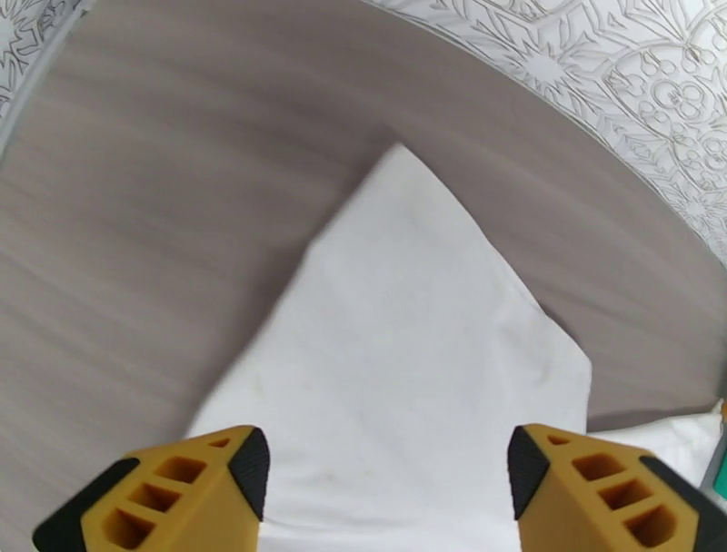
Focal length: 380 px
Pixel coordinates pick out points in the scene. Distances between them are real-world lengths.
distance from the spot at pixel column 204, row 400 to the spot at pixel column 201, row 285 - 51 mm
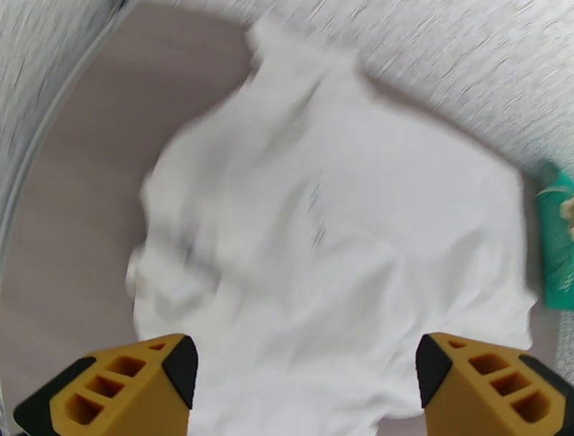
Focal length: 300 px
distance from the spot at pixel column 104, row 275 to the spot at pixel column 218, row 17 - 385 mm
